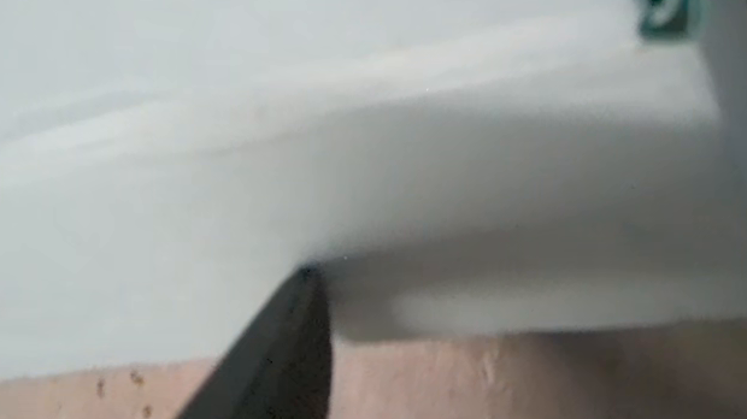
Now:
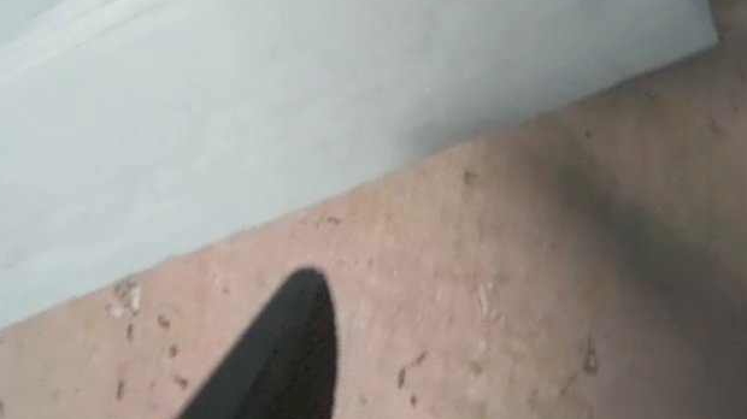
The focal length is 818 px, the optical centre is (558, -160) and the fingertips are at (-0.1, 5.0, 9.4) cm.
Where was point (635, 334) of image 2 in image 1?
[658, 418]
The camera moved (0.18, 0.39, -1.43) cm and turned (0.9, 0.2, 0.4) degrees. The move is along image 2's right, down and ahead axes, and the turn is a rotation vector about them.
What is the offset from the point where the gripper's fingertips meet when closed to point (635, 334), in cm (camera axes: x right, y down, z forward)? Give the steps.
Same point in image 1: (658, 418)
Lens distortion: small
Corrected for the turn = (658, 418) rotated by (-0.9, -0.2, -0.4) degrees = (660, 437)
Disparity in y = 437 − 334 = 103 px
Pixels from centre = 437 − (-160) = 597 px
Depth = (focal length × move down − pixels from centre × move ahead) ÷ disparity = (818 × 0.39 − 597 × (-1.43)) ÷ 103 = (319.02 − (-853.71)) ÷ 103 = 1172.73 ÷ 103 = 11.4 cm
Right of the camera ≈ 1.1 cm
Down from the camera ≈ 6.4 cm
From the fingertips = (right, down, depth) − fingertips = (1.1, 6.4, 11.4) − (-0.1, 5.0, 9.4) = (1.2, 1.4, 2.0) cm
Between the fingers? no
